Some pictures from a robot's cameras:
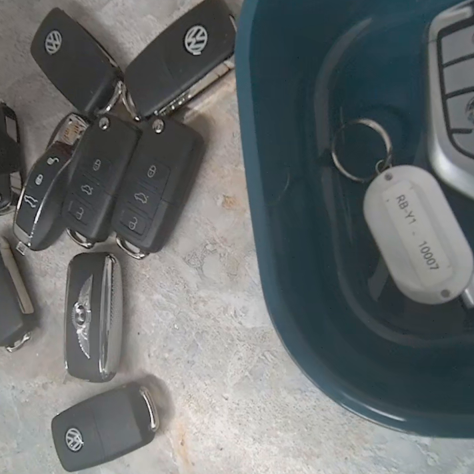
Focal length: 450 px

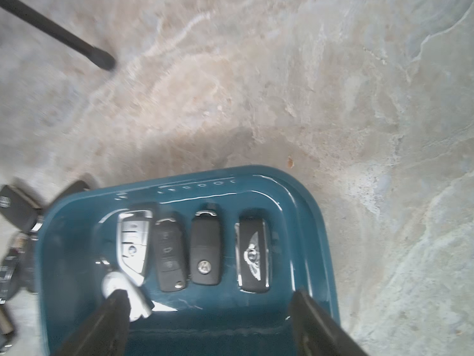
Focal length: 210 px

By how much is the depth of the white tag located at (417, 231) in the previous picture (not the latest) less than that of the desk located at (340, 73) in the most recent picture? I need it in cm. 4.1 centimetres
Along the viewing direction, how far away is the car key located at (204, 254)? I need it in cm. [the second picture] Around 21.7 centimetres
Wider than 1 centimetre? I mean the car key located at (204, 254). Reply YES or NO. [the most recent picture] YES
